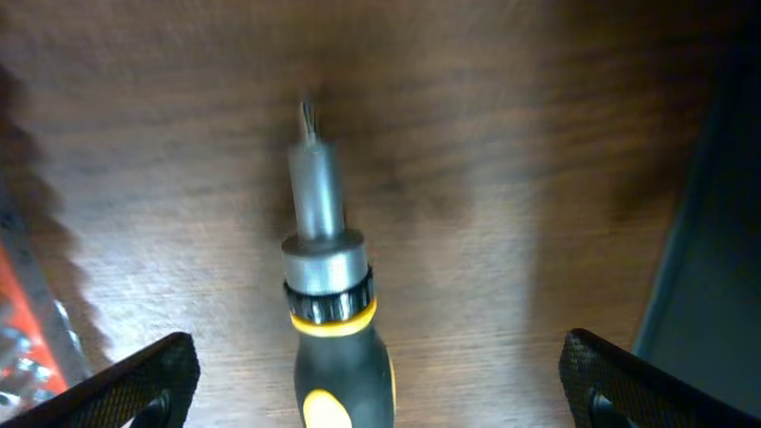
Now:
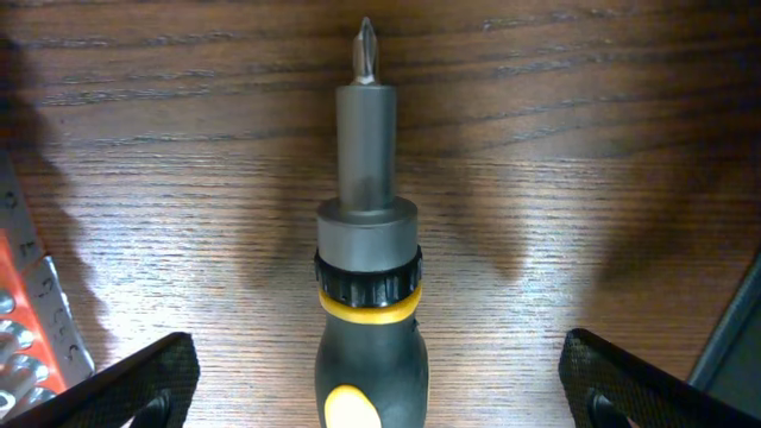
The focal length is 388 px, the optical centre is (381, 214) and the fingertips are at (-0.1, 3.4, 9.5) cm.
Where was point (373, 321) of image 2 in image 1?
[335, 333]
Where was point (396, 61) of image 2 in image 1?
[335, 118]
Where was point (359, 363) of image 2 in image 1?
[328, 369]
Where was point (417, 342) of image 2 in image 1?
[378, 348]
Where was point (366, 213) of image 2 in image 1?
[320, 245]
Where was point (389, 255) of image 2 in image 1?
[342, 277]
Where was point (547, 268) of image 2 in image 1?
[488, 276]
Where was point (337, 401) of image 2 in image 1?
[312, 404]
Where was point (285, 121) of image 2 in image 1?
[251, 175]
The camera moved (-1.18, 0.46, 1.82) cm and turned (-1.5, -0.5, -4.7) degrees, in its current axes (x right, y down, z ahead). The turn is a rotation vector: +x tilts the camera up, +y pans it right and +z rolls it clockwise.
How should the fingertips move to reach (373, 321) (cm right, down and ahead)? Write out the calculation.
Same point in image 1: (335, 333)
Lens distortion: small
With the camera's turn undone = (335, 333) rotated by (1.5, 0.5, 4.7) degrees = (330, 318)
Shift in x = 330 - 373 = -43 px
Pixels from centre = 330 - 381 = -51 px
Depth = (focal length * move right - pixels from centre * move ahead) / shift = (388 * (-1.18) - (-51) * 1.82) / (-43) = (-457.84 - (-92.82)) / (-43) = -365.02 / (-43) = 8.5 cm
Right of the camera = (x - centre x) * depth / focal length = (373 - 381) * 8.5 / 388 = -0.2 cm
Down from the camera = (y - centre y) * depth / focal length = (321 - 214) * 8.5 / 388 = 2.3 cm
Offset = (right, down, depth) - fingertips = (-0.2, 2.3, 8.5) - (-0.1, 3.4, 9.5) = (-0.1, -1.1, -1.0) cm
Is that point where the fingertips would close? maybe
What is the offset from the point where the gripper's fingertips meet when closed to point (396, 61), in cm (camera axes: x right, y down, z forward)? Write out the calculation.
Same point in image 1: (335, 118)
Lens distortion: small
With the camera's turn undone = (335, 118) rotated by (1.5, 0.5, 4.7) degrees = (347, 104)
Shift in x = 347 - 396 = -49 px
Pixels from centre = 347 - 381 = -34 px
Depth = (focal length * move right - pixels from centre * move ahead) / shift = (388 * (-1.18) - (-34) * 1.82) / (-49) = (-457.84 - (-61.88)) / (-49) = -395.96 / (-49) = 8.1 cm
Right of the camera = (x - centre x) * depth / focal length = (396 - 381) * 8.1 / 388 = 0.3 cm
Down from the camera = (y - centre y) * depth / focal length = (61 - 214) * 8.1 / 388 = -3.2 cm
Offset = (right, down, depth) - fingertips = (0.3, -3.2, 8.1) - (-0.1, 3.4, 9.5) = (0.4, -6.6, -1.4) cm
Is that point where the fingertips would close? no
